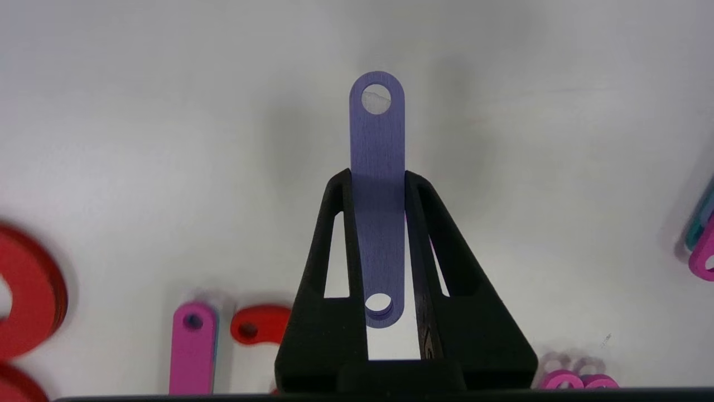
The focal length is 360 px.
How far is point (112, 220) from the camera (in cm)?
17.4
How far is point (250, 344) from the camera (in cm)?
18.2
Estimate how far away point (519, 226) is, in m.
0.18
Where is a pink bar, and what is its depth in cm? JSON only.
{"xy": [194, 316], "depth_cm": 18.1}
